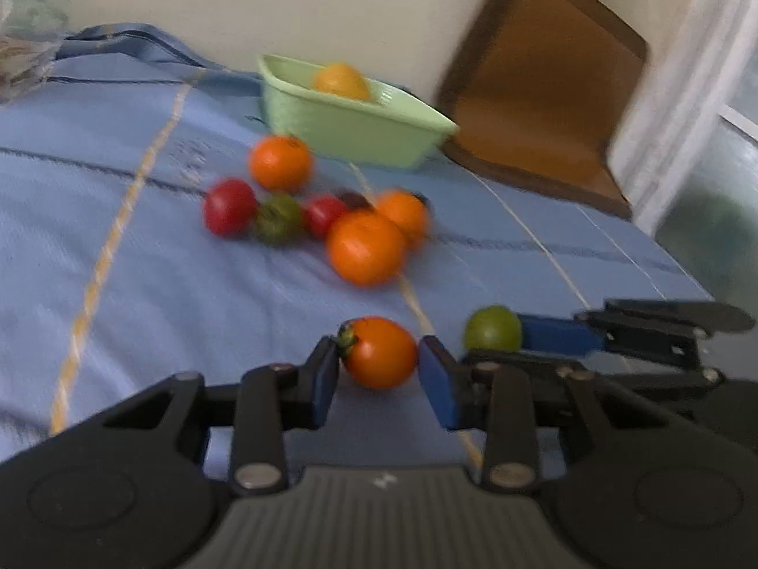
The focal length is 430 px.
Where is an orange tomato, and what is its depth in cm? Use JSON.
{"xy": [379, 352], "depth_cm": 14.1}
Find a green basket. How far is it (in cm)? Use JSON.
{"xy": [353, 127], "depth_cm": 32.7}
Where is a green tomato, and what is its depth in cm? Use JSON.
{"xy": [492, 328], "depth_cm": 18.6}
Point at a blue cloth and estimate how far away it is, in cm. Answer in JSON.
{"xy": [56, 220], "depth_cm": 16.7}
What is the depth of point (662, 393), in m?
0.123
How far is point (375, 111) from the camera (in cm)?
31.4
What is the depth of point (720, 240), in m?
0.535
